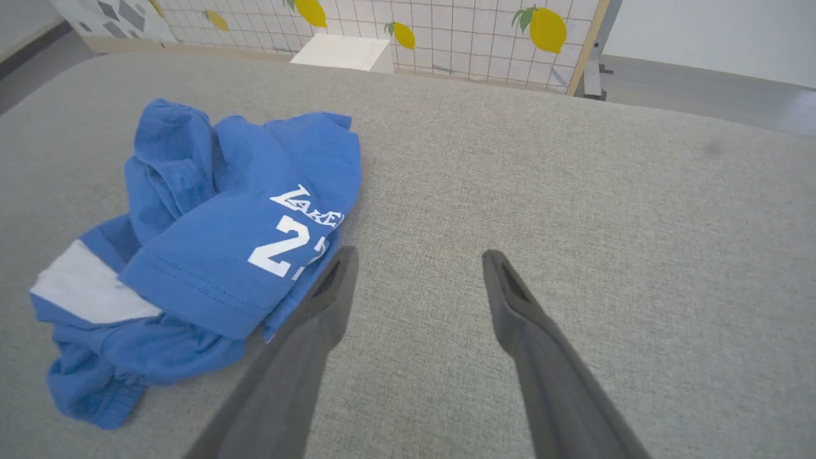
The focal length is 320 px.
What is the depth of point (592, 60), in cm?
78.9
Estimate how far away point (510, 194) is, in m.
0.238
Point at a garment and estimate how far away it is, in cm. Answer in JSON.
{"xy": [210, 255], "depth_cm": 15.8}
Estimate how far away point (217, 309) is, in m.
0.155
